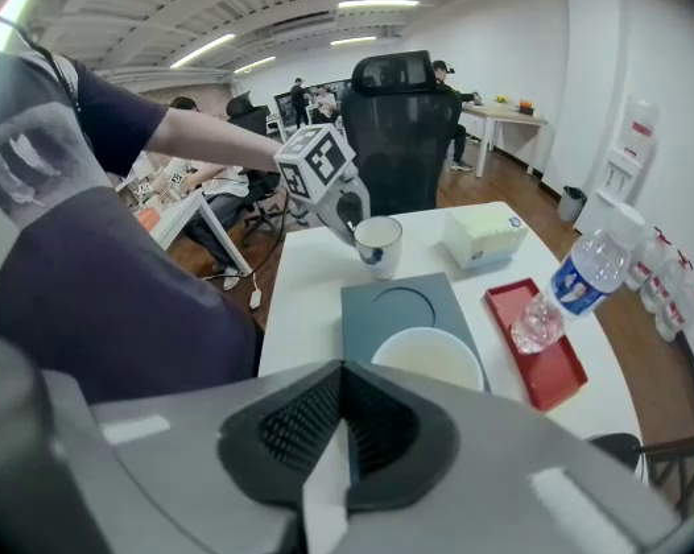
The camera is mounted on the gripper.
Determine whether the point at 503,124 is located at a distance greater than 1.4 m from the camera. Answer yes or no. Yes.
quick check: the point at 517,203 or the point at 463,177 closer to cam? The point at 517,203.
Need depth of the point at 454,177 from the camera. Approx. 1.96 m.
